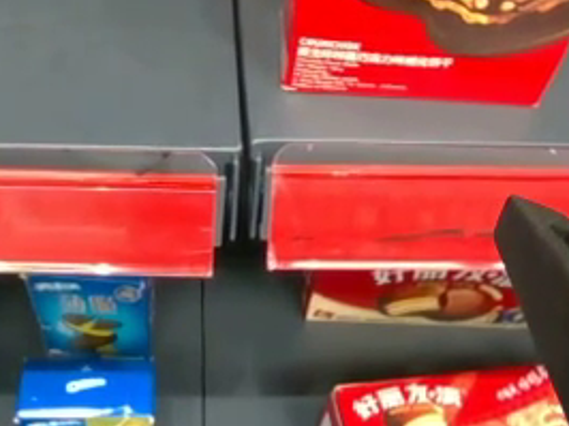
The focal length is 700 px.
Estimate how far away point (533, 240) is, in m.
0.114
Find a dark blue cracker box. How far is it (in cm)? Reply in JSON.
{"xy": [84, 409], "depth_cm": 48.5}
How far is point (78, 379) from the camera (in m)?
0.495
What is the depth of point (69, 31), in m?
0.292
